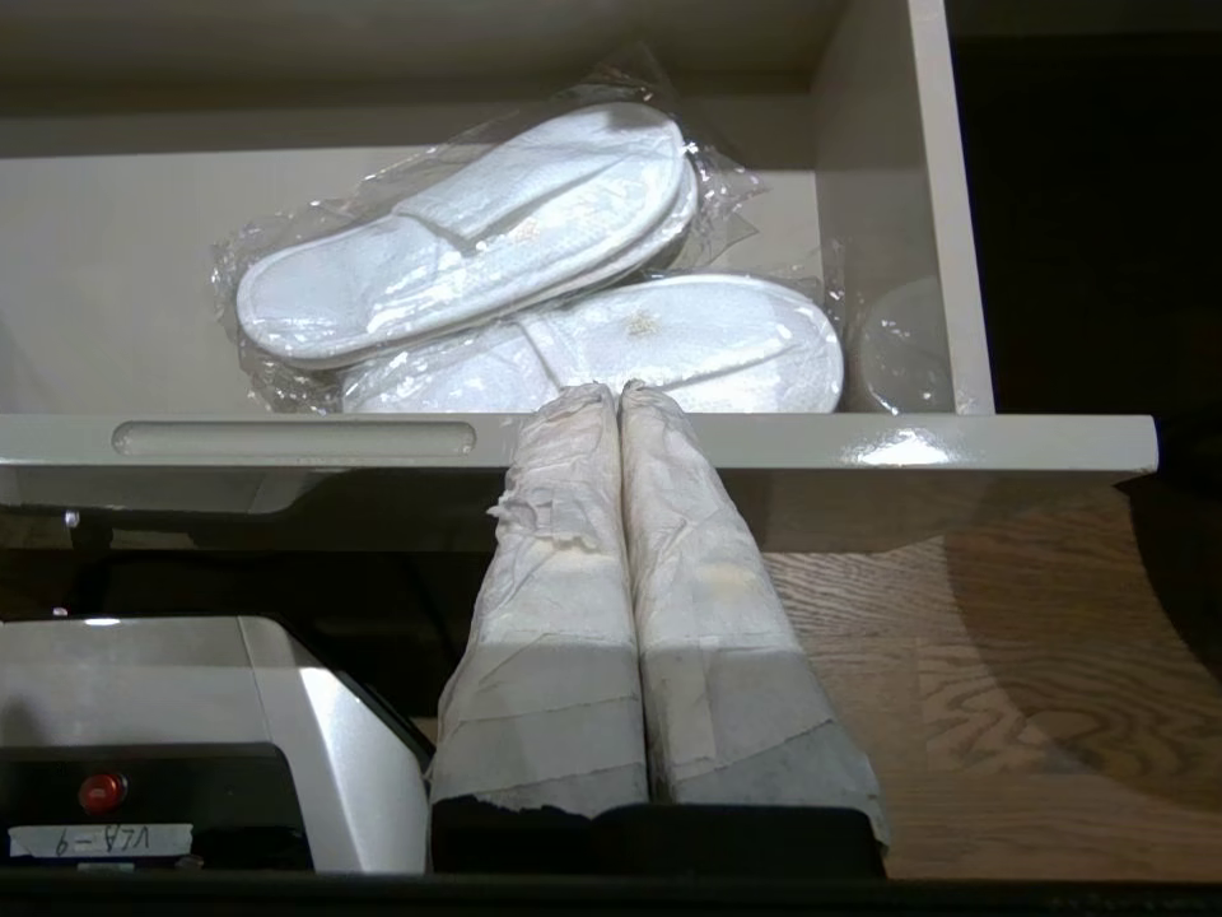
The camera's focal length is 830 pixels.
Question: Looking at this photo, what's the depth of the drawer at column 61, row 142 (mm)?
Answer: Close to 537mm.

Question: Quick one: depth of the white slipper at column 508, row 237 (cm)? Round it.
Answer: Depth: 46cm.

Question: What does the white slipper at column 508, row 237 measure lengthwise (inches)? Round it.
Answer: Around 10in long.

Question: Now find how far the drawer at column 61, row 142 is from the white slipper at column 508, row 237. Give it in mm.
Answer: Close to 320mm.

